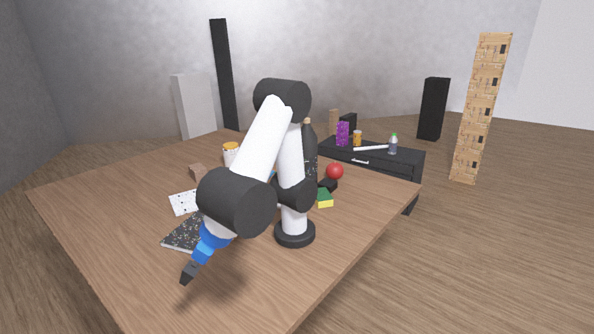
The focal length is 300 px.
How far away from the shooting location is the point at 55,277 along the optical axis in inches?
72.03

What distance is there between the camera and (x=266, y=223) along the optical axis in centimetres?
57.6

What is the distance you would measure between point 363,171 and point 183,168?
0.91 meters

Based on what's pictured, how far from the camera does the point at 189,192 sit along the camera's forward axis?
1296 millimetres

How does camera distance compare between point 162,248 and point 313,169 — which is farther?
point 313,169

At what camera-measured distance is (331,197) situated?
46.17 inches

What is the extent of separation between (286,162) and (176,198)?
25.31 inches

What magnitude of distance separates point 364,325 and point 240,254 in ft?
2.92

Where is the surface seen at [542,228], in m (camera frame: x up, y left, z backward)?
(-0.433, -1.735, -2.105)

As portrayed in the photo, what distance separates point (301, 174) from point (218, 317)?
0.43 meters

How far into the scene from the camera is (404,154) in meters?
2.26

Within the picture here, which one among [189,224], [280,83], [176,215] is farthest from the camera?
[176,215]

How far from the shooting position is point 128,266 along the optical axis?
3.008ft

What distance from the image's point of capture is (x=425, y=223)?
7.205 ft

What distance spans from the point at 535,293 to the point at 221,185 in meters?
1.90

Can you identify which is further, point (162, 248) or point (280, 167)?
point (162, 248)

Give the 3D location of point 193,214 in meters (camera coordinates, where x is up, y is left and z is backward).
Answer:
(-0.180, 0.391, -1.130)

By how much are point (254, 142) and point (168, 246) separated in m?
0.58

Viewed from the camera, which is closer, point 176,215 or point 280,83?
point 280,83

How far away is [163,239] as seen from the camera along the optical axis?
1.00m

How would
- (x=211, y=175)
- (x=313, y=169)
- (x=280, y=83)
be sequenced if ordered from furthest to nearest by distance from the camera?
(x=313, y=169), (x=280, y=83), (x=211, y=175)

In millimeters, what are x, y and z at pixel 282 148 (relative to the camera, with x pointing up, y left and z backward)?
(53, 40, -829)

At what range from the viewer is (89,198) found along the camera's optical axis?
1298 millimetres
